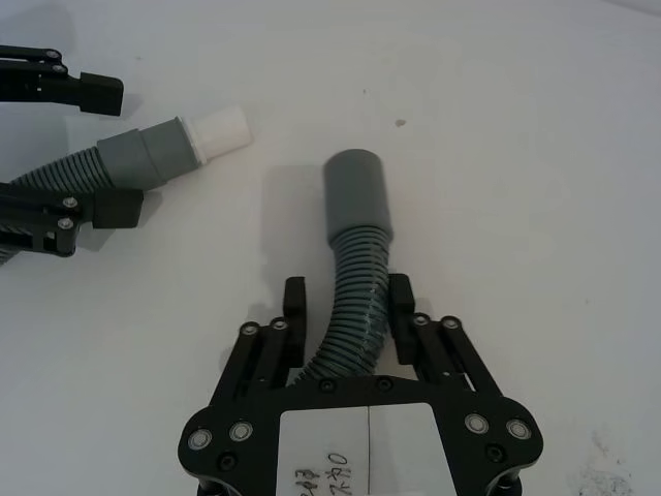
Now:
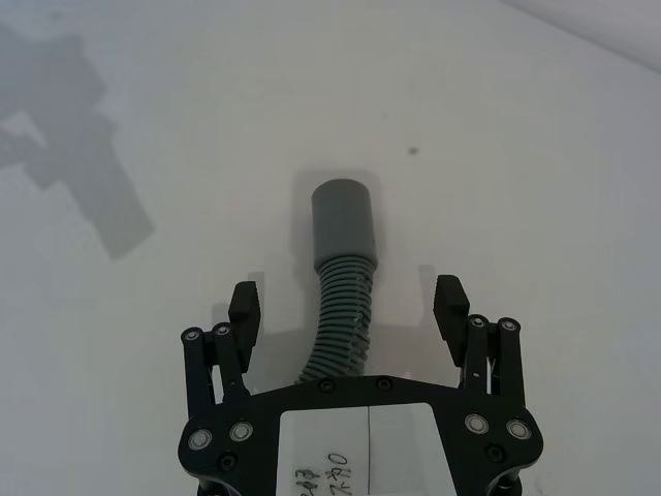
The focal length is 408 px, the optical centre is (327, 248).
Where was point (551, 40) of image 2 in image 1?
out of view
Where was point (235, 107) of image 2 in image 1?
[208, 81]
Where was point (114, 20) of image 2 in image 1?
out of view
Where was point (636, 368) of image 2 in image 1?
out of view
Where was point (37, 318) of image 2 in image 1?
[22, 343]
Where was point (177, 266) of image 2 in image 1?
[172, 262]
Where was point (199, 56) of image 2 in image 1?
[157, 29]
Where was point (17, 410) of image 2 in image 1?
[16, 449]
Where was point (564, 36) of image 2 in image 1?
out of view
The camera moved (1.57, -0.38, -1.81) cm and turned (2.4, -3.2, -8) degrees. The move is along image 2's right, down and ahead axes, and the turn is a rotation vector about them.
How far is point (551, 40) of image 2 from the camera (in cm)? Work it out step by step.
Same point in image 1: out of view, so can't triangulate
Depth ≈ 27.5 cm
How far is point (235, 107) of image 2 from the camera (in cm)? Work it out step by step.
Same point in image 1: (208, 81)
Lens distortion: small
Corrected for the turn = (208, 81) rotated by (-2.4, 3.2, 8) degrees = (256, 90)
Shift in x = 256 - 235 = 21 px
Pixels from centre = 256 - 327 = -71 px
Depth = (focal length · move right - pixels from centre · move ahead) / shift = (408 · 1.57 - (-71) · (-1.81)) / 21 = (640.56 - 128.51) / 21 = 512.05 / 21 = 24.4 cm
